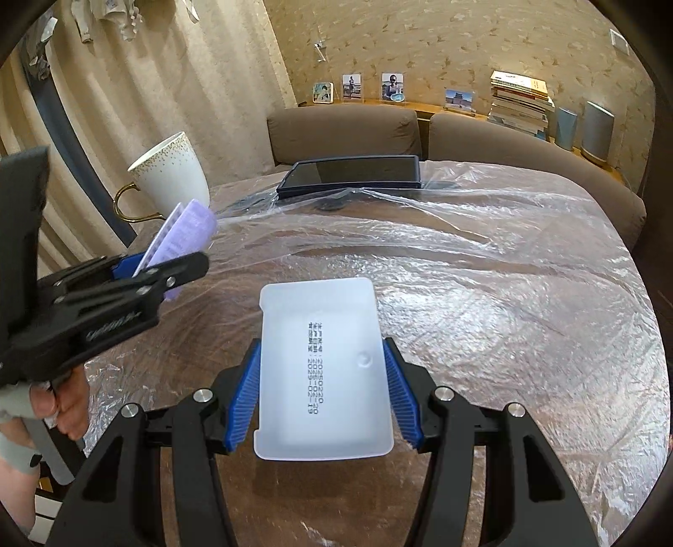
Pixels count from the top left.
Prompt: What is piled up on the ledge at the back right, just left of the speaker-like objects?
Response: A stack of books or papers

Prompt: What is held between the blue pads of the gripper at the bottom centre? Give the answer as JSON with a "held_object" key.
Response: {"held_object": "white plastic rectangular case with printed dark text"}

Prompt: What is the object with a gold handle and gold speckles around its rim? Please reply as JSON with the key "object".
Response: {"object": "mug"}

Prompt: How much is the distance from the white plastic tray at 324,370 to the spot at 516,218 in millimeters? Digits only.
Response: 230

